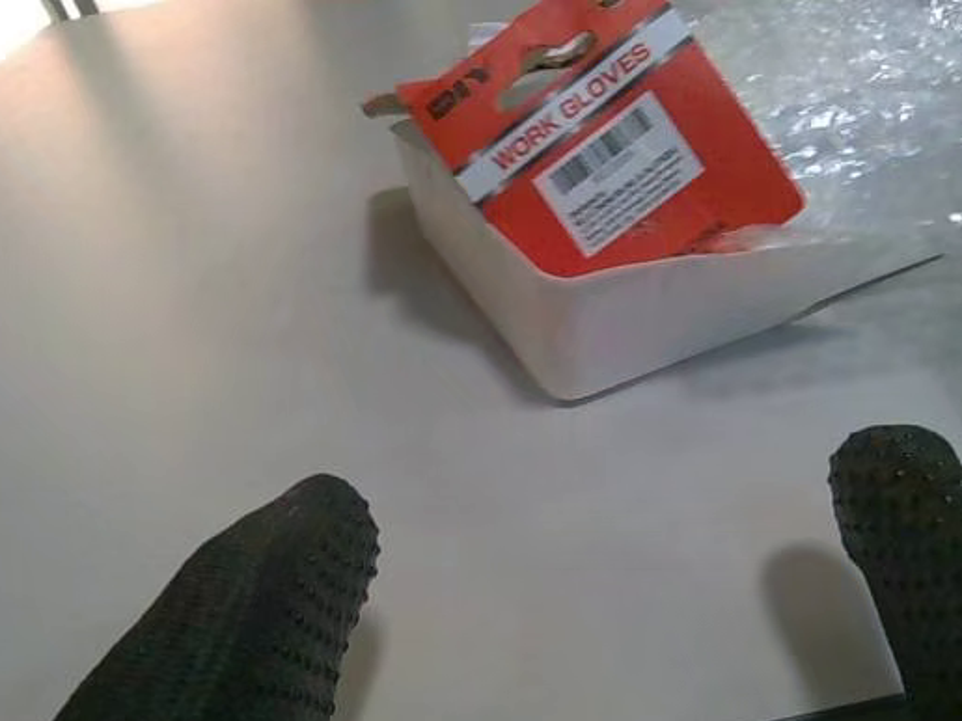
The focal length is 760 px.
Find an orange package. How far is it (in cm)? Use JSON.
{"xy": [636, 159], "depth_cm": 14.3}
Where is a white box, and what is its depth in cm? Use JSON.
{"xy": [599, 330], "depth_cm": 14.1}
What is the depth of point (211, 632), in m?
0.064
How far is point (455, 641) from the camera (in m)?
0.115
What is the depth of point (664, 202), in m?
0.144
